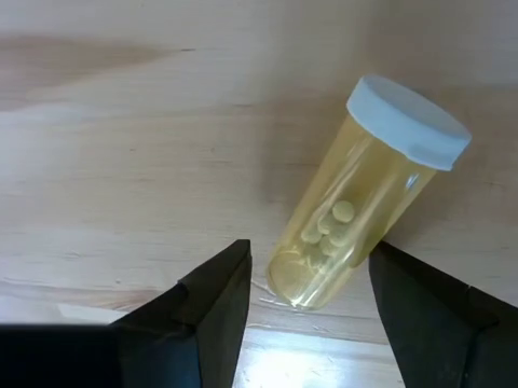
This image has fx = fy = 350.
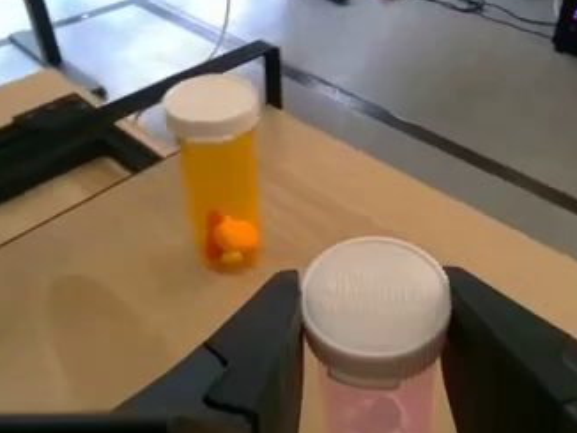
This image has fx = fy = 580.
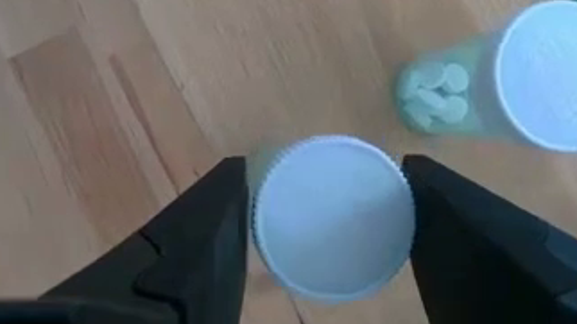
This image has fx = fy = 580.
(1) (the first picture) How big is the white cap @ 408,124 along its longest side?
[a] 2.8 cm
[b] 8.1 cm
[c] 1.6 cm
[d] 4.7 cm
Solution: [a] 2.8 cm
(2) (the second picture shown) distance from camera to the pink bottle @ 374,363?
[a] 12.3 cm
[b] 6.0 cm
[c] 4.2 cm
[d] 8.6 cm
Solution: [d] 8.6 cm
